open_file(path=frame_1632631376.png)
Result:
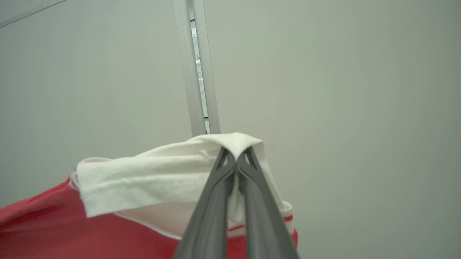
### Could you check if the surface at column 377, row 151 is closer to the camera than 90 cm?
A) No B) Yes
B) Yes

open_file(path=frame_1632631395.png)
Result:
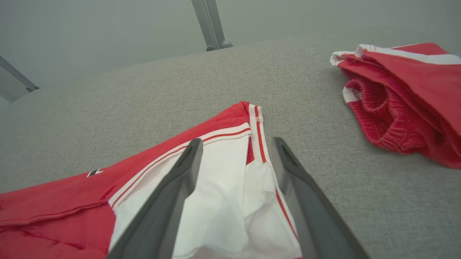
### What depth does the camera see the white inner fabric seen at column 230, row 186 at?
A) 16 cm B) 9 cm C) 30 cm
A) 16 cm

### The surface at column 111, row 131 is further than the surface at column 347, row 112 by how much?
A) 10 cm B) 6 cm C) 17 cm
B) 6 cm

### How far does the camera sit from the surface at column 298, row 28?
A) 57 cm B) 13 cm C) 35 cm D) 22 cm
A) 57 cm

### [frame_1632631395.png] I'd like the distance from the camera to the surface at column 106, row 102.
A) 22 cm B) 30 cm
B) 30 cm

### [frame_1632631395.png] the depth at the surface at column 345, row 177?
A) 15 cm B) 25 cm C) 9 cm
A) 15 cm

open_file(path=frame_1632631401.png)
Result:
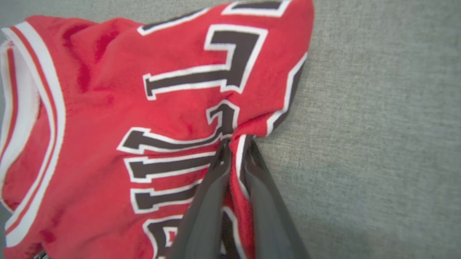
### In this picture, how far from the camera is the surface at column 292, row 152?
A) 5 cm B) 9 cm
B) 9 cm

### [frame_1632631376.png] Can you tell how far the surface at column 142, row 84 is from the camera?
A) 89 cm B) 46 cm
B) 46 cm

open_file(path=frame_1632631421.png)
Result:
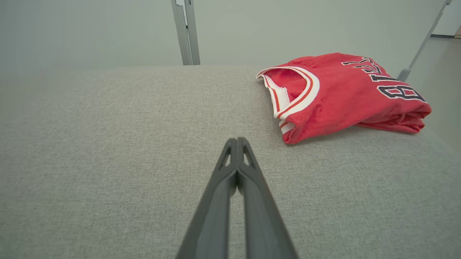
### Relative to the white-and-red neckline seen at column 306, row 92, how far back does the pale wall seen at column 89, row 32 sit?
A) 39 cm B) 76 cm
A) 39 cm

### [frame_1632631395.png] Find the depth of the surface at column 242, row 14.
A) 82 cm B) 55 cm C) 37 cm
B) 55 cm

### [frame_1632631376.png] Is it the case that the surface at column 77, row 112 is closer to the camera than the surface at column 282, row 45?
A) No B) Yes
A) No

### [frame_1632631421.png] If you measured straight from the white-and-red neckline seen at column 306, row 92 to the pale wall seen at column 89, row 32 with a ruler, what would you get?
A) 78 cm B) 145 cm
A) 78 cm

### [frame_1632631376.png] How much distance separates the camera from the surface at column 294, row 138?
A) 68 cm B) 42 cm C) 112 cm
B) 42 cm

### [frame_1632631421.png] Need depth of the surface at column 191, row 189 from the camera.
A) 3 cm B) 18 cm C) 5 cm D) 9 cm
B) 18 cm

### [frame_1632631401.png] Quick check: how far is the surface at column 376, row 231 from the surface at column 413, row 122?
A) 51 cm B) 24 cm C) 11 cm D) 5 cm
D) 5 cm

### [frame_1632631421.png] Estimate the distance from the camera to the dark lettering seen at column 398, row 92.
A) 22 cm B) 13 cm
A) 22 cm

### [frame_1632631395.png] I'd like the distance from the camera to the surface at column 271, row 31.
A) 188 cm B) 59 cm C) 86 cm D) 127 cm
B) 59 cm

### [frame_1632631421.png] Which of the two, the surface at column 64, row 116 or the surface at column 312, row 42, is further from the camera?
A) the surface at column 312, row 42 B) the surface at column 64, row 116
A) the surface at column 312, row 42

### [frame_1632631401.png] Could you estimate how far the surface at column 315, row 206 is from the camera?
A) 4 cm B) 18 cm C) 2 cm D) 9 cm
D) 9 cm

